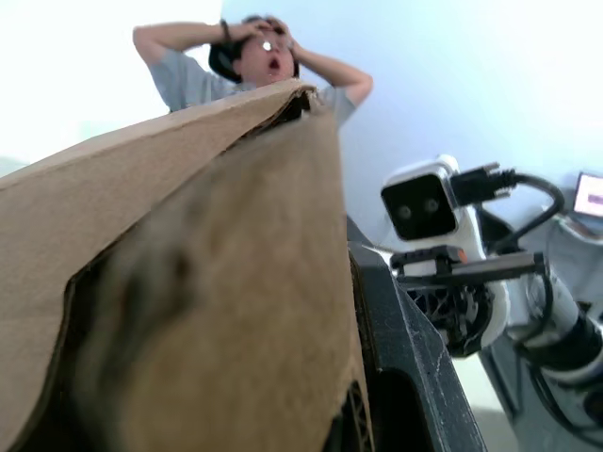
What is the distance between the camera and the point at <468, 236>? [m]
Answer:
approximately 0.212 meters
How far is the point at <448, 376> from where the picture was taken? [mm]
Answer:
approximately 62 millimeters
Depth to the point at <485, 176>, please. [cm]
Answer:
approximately 20.7 centimeters
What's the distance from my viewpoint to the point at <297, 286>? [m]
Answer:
approximately 0.063 meters
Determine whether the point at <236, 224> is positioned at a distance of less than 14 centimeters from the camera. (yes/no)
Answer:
yes
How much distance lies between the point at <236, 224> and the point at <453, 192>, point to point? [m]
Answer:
approximately 0.181 meters
